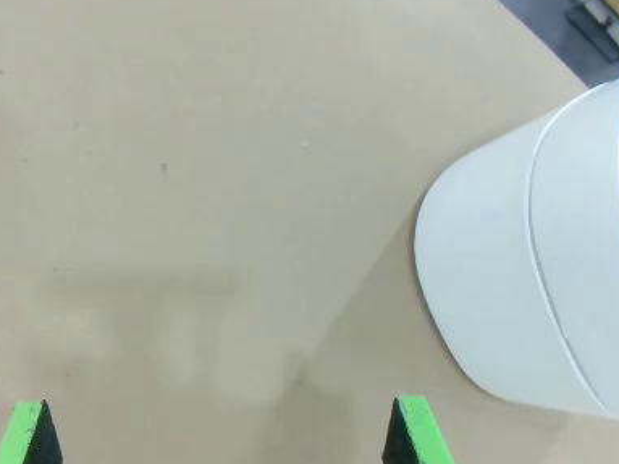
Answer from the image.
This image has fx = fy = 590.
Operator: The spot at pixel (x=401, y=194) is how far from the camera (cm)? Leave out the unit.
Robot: 28.0
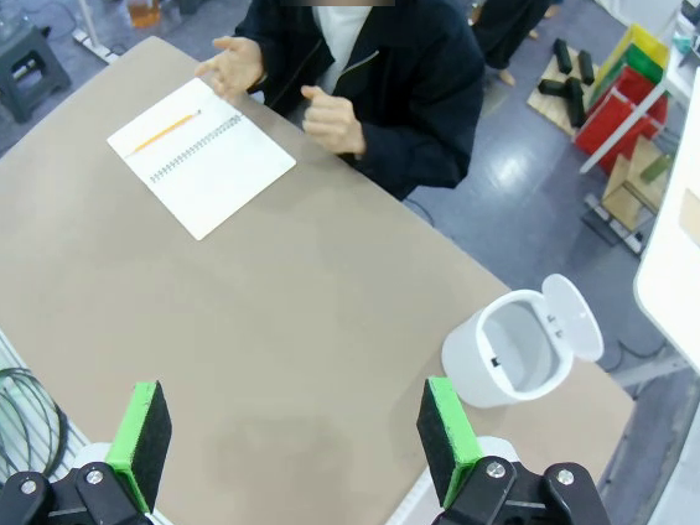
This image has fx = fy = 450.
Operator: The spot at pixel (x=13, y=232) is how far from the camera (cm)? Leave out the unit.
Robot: 62.2
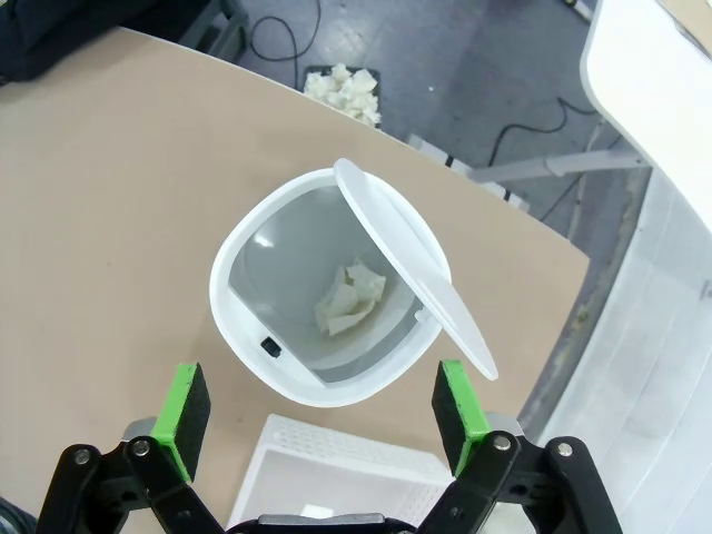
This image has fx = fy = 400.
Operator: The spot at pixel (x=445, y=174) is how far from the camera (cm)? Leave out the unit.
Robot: 36.7
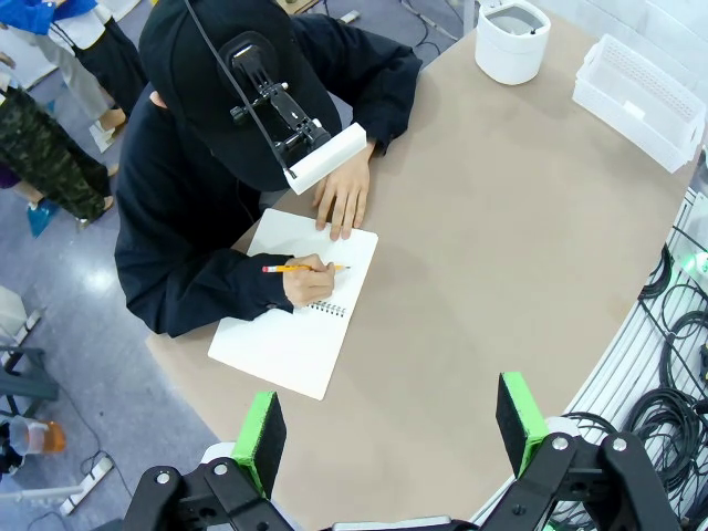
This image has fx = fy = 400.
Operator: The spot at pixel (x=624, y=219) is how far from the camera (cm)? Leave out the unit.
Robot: 60.1
